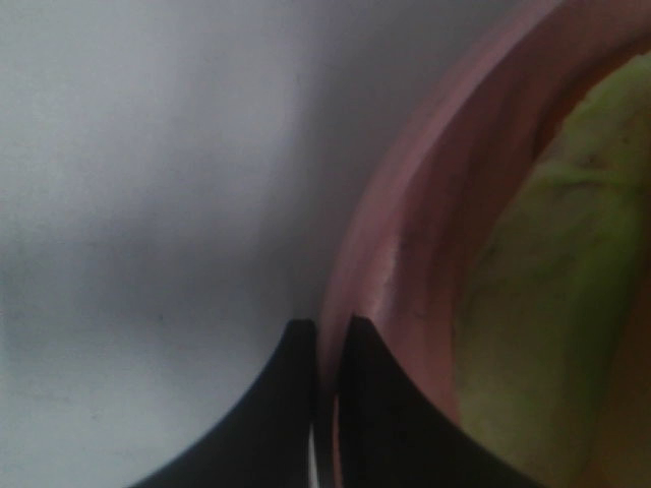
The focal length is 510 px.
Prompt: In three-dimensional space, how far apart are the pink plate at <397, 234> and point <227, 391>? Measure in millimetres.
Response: roughly 60 mm

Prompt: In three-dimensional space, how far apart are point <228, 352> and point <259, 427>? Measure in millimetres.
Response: roughly 56 mm

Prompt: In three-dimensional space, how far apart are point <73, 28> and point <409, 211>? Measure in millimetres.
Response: roughly 78 mm

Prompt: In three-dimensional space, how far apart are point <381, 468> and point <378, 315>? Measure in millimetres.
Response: roughly 60 mm

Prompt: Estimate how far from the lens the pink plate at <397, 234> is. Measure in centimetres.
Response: It's roughly 11.7 cm from the lens.

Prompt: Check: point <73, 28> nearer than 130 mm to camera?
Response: Yes

